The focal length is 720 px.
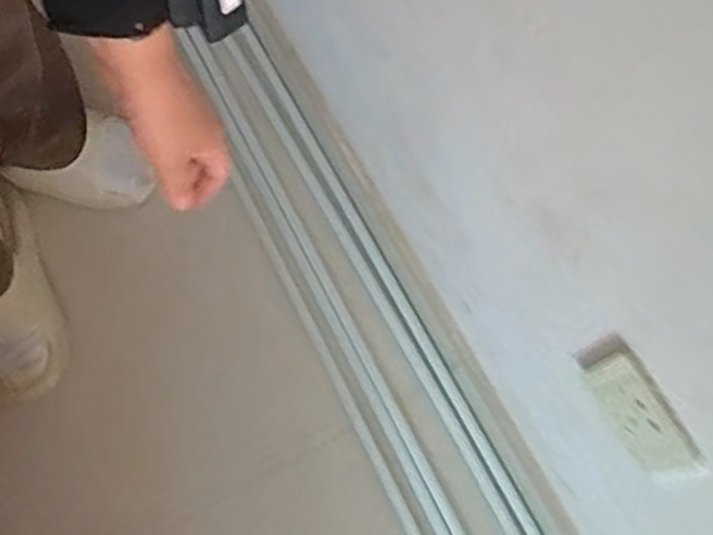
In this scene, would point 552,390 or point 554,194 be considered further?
point 552,390

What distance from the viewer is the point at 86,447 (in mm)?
860

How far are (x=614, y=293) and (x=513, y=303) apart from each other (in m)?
0.167

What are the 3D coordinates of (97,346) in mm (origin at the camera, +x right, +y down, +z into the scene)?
(-324, 99, 898)

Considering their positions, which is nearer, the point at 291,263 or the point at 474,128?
the point at 474,128

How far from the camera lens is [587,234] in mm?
473

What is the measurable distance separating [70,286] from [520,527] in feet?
2.039

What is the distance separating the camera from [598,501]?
2.196 feet

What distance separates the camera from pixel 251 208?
931 millimetres

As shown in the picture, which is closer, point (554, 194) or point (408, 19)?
point (554, 194)

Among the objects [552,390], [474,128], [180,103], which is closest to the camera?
[180,103]

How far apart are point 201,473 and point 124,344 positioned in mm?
188

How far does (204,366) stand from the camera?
904 mm

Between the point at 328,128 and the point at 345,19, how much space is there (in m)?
0.186

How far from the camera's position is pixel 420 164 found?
711 mm

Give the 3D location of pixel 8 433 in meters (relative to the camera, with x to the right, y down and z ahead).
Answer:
(-0.405, 0.193, 0.835)

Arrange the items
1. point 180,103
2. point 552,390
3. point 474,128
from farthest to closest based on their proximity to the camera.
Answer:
point 552,390 > point 474,128 > point 180,103

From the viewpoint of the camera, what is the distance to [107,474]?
855 millimetres

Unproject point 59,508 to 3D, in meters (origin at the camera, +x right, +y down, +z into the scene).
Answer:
(-0.341, 0.276, 0.823)

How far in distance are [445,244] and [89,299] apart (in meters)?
0.465

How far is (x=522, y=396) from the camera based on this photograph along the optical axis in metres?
0.728

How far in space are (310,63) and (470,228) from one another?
0.331m

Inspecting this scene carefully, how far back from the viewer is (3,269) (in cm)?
78.0
